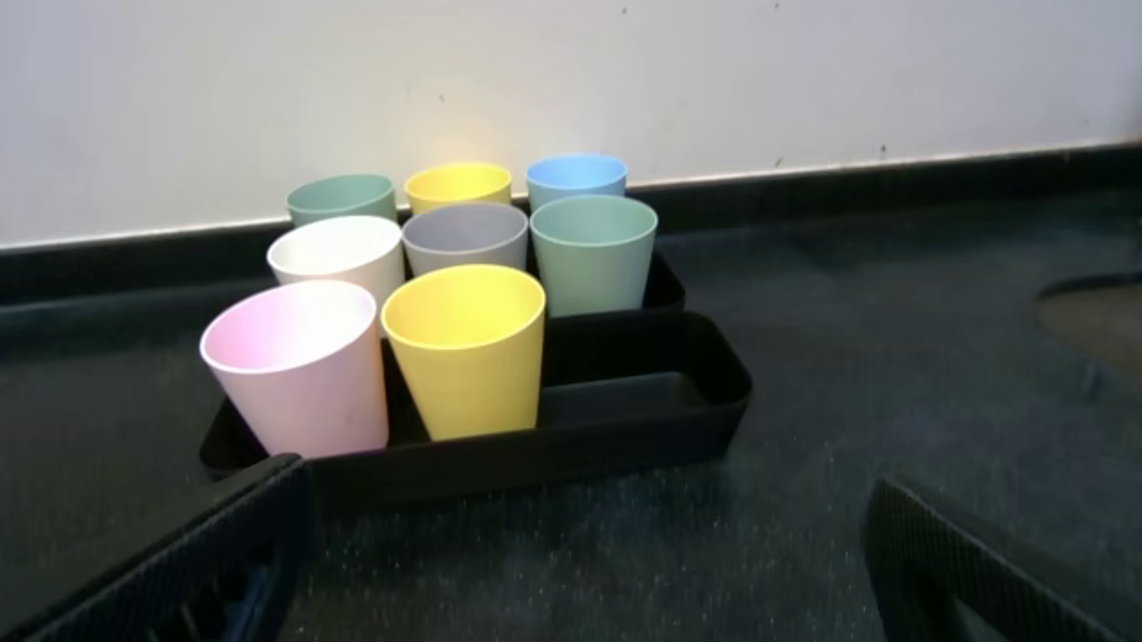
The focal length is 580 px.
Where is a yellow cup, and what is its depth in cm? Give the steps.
Pixel: (461, 314)
Edge pixels: (458, 267), (480, 433)
Size in pixels = √((480 − 458)² + (433 − 267)²) = 167 px
True size ≈ 8.4 cm
Depth = focal length × true size ÷ size in pixels = 580 × 8.4 ÷ 167 = 29.2 cm
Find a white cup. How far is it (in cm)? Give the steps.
Pixel: (343, 248)
Edge pixels: (281, 238), (403, 269)
Size in pixels = √((403 − 281)² + (269 − 238)²) = 126 px
True size ≈ 7.6 cm
Depth = focal length × true size ÷ size in pixels = 580 × 7.6 ÷ 126 = 35.0 cm
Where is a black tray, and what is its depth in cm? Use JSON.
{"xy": [645, 398], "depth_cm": 32.9}
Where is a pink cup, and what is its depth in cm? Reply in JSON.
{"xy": [291, 346], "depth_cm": 28.1}
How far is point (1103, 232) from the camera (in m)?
0.497
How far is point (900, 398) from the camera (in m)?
0.328
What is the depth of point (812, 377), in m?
0.345
